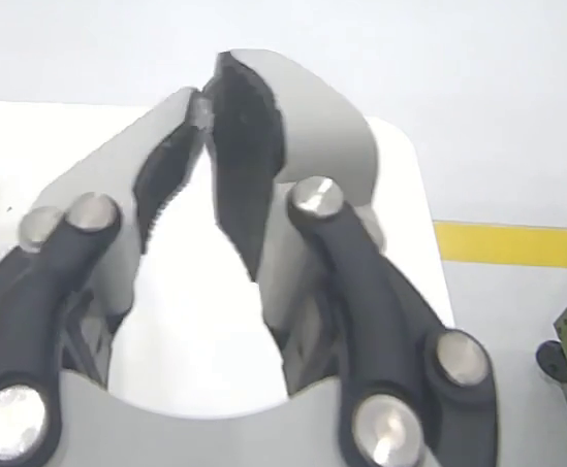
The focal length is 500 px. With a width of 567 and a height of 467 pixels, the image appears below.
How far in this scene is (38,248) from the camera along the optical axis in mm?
78

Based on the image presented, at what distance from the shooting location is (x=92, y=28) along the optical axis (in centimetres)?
161.9

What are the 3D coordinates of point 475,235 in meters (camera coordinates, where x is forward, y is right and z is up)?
(1.247, 0.434, -0.003)

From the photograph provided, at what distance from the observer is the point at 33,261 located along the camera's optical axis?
2.98 inches

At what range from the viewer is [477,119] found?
1438mm

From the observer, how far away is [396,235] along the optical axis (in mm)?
438

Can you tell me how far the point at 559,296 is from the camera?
1.177 metres

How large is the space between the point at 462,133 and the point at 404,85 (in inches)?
9.14

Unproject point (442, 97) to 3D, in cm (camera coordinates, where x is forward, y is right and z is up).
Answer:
(147.8, 46.3, 39.1)

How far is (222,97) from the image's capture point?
0.115m

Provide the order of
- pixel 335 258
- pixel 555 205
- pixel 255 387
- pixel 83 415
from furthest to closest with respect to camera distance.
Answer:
1. pixel 555 205
2. pixel 255 387
3. pixel 335 258
4. pixel 83 415

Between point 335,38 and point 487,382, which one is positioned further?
point 335,38

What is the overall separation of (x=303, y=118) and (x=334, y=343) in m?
0.043

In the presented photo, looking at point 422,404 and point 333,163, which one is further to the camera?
point 333,163

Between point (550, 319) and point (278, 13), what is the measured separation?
123.2cm

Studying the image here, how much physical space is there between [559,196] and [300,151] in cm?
137.1

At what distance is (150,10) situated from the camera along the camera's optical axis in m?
1.688

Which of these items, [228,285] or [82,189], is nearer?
[82,189]

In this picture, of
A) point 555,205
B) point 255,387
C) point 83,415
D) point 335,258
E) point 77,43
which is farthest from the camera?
point 77,43

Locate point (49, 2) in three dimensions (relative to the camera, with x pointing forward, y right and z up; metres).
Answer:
(1.710, -0.939, 0.881)

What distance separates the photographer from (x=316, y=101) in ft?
0.339

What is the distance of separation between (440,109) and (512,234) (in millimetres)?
405
